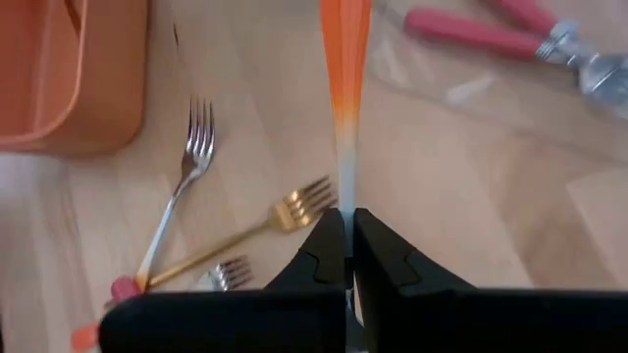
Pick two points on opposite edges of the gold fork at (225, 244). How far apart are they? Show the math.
Real span ≈ 16.5 cm
Opposite edges: (149, 283), (333, 191)
Apparent span = √((333 - 149)² + (283 - 191)²) = 206 px
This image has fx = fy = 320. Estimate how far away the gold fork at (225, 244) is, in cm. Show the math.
Depth = focal length · real span / apparent span = 320 · 16.5 / 206 = 25.6 cm
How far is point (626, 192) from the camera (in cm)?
21.1
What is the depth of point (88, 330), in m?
0.260
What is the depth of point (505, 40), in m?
0.231
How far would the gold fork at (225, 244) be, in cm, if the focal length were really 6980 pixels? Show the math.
Depth = focal length · real span / apparent span = 6980 · 16.5 / 206 = 559.1 cm
